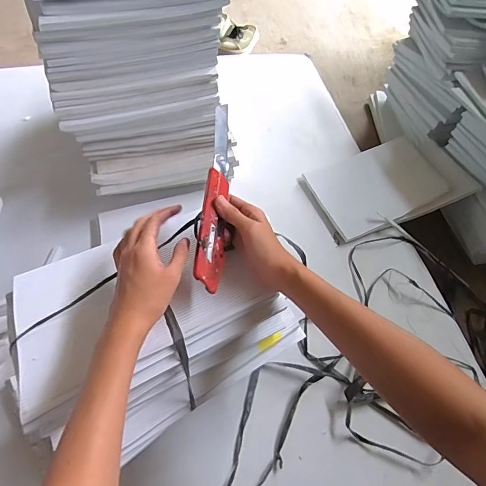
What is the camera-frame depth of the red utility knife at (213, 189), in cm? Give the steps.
Edges: (225, 104), (206, 290)
Physical span across the line of sight ~ 21.0 cm
Span in pixels = sqrt((225 - 206)**2 + (290 - 104)**2) = 187 px
Focal length ~ 370 px
Depth = focal length * physical span / span in pixels = 370 * 21.0 / 187 = 41.6 cm
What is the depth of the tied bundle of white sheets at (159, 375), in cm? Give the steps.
Edges: (20, 423), (246, 266)
Physical span across the line of sight ~ 33.6 cm
Span in pixels = sqrt((246 - 20)**2 + (423 - 266)**2) = 275 px
Depth = focal length * physical span / span in pixels = 370 * 33.6 / 275 = 45.2 cm
